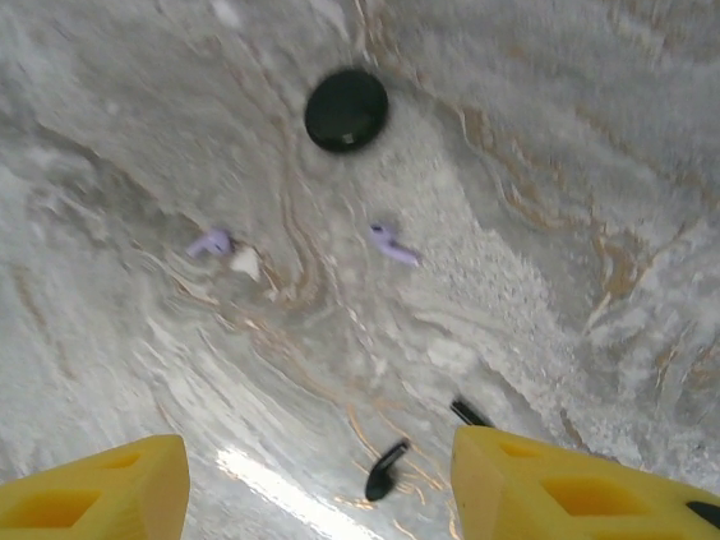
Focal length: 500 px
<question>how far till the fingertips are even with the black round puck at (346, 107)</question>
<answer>Approximately 21.4 cm.</answer>
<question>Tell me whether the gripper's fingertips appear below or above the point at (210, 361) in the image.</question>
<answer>Below.</answer>
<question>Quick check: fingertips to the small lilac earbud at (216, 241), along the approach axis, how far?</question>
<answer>Approximately 21.8 cm.</answer>
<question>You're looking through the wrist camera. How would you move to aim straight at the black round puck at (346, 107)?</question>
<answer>Right by 1.8 cm, then up by 3.3 cm.</answer>
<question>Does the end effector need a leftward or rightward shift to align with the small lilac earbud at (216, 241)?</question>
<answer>Left.</answer>
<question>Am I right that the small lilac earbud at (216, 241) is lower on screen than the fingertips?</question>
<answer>No.</answer>
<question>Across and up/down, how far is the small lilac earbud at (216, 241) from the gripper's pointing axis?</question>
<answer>Left by 6.0 cm, then down by 4.8 cm.</answer>
